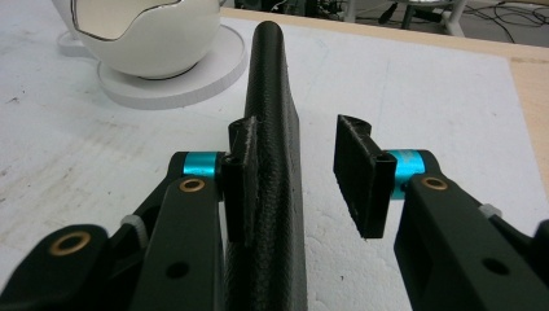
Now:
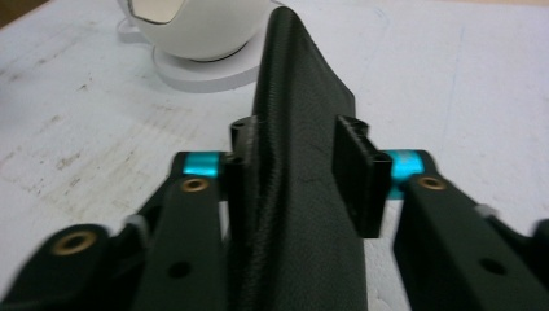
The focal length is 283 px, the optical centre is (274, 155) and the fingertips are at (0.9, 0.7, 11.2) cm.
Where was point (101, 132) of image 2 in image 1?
[34, 148]
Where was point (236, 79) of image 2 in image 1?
[185, 98]
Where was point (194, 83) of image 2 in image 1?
[142, 100]
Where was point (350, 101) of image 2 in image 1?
[297, 120]
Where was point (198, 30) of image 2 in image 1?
[148, 48]
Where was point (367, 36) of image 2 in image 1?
[309, 63]
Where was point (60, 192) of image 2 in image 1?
out of view
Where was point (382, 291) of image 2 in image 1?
[320, 292]
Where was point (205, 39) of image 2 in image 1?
[154, 57]
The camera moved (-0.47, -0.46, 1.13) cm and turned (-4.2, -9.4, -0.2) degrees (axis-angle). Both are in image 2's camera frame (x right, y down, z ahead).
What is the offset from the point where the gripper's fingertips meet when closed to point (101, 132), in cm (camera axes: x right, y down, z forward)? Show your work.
In image 1: (34, 148)
Lens distortion: small
Without the rotation = (34, 148) rotated by (4.2, 9.4, 0.2) degrees = (104, 128)
Shift in y = 128 - 132 = -4 px, too small to triangulate
Depth: about 26.7 cm
Right of the camera: about -16.5 cm
Down from the camera: about -2.1 cm
Offset = (right, down, depth) - fingertips = (-16.5, -2.1, 26.7) - (0.9, 0.7, 11.2) = (-17.4, -2.8, 15.5) cm
Between the fingers? no
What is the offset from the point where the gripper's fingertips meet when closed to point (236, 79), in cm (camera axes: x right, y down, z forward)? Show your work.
In image 1: (185, 98)
Lens distortion: small
Without the rotation = (185, 98) rotated by (4.2, 9.4, 0.2) degrees = (233, 78)
Shift in x = 233 - 236 = -3 px, too small to triangulate
Depth: about 26.9 cm
Right of the camera = (x - centre x) * depth / focal length = (236 - 274) * 26.9 / 283 = -3.6 cm
Down from the camera = (y - centre y) * depth / focal length = (79 - 155) * 26.9 / 283 = -7.2 cm
Offset = (right, down, depth) - fingertips = (-3.6, -7.2, 26.9) - (0.9, 0.7, 11.2) = (-4.5, -7.9, 15.7) cm
Between the fingers? no
